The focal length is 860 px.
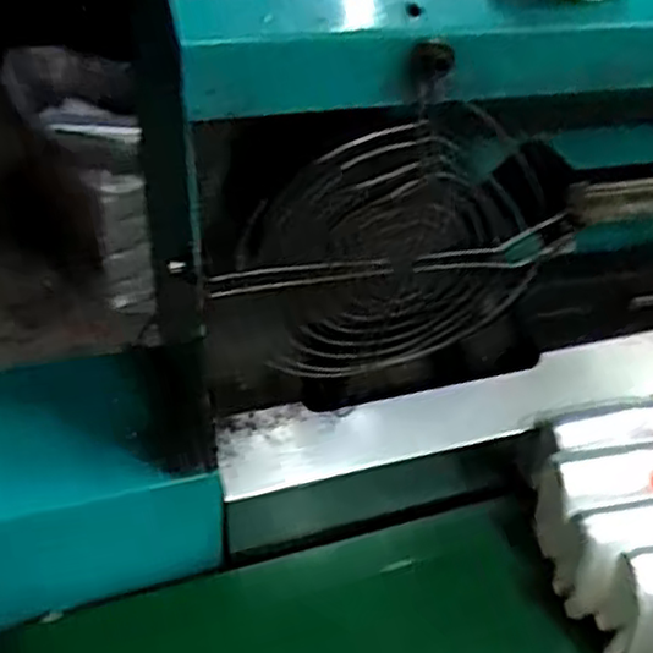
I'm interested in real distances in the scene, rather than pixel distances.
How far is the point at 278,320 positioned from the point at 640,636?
266mm

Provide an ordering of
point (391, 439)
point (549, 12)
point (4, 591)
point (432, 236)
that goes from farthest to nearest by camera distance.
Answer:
1. point (391, 439)
2. point (4, 591)
3. point (432, 236)
4. point (549, 12)

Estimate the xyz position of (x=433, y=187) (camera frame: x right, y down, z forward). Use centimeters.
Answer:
(5.0, -6.5, 40.1)

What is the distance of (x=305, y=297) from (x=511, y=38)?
0.15m

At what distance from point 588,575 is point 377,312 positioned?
0.20 metres

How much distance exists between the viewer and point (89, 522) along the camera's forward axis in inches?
18.75

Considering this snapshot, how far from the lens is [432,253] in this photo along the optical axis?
17.20 inches

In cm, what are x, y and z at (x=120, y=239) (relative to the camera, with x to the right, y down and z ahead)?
(-40.5, -17.3, 176.6)

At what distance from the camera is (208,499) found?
49.4 centimetres

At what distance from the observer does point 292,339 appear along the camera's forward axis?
1.493 feet

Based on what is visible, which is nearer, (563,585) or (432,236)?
(432,236)

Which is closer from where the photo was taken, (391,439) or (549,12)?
(549,12)

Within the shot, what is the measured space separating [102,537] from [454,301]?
0.767 ft

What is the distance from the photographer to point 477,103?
1.269 feet

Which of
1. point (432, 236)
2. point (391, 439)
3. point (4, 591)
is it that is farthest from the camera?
point (391, 439)

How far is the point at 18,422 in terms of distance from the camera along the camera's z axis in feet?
1.68

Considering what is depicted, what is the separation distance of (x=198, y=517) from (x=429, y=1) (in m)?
0.30

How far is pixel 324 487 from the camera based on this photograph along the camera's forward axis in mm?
526

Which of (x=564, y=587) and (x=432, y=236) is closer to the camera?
(x=432, y=236)

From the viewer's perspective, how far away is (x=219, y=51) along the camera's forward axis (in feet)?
1.14

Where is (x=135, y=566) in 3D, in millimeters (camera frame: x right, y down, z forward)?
(-109, 138, 502)

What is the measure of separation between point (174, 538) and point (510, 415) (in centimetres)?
22.6

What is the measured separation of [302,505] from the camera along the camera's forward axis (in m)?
0.53
